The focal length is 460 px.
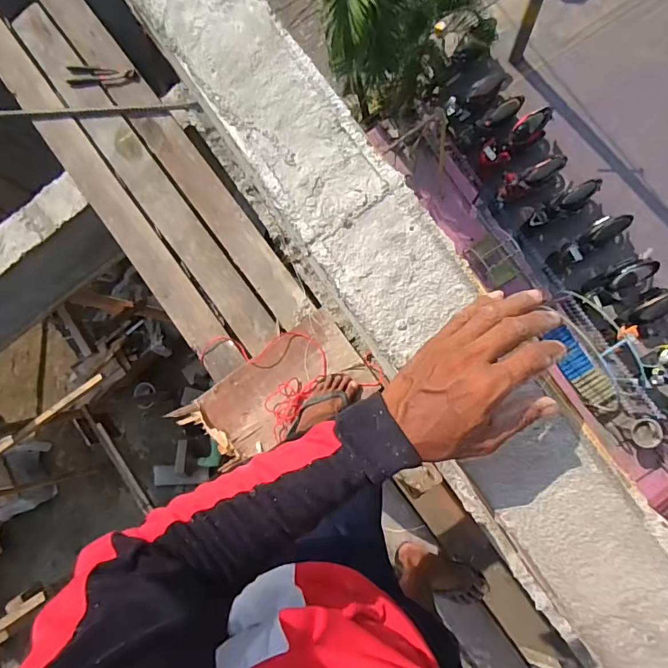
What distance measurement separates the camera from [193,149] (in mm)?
1375

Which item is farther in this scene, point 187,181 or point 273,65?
point 187,181

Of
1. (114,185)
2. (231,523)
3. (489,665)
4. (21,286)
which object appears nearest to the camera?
(231,523)

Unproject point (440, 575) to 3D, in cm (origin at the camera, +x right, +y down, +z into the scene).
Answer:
(28.0, 63.8, 121.3)

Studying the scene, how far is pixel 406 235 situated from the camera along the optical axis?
47.1cm

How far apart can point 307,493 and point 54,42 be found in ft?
5.543

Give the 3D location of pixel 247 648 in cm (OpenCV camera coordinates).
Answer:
(-6.8, 25.0, 36.5)

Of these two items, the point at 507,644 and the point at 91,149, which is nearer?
the point at 507,644

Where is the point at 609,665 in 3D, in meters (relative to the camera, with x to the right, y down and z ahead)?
(0.256, 0.308, 0.427)

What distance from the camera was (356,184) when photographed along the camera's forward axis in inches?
19.00

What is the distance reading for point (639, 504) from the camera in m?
0.427

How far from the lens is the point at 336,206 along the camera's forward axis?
0.483 metres

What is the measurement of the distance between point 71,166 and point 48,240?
255 millimetres

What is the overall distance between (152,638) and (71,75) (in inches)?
64.50

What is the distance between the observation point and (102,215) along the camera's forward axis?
52.66 inches

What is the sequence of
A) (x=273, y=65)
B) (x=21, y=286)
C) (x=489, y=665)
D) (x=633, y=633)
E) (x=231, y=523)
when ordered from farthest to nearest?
(x=21, y=286) > (x=489, y=665) > (x=273, y=65) > (x=633, y=633) > (x=231, y=523)

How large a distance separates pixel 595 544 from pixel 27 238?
1.660m

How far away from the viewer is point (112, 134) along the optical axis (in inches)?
54.45

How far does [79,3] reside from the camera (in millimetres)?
1426

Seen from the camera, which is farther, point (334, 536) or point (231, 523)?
point (334, 536)

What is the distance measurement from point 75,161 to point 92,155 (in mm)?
50

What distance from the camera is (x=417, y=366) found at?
0.380 m

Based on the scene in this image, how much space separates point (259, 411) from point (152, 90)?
1017mm
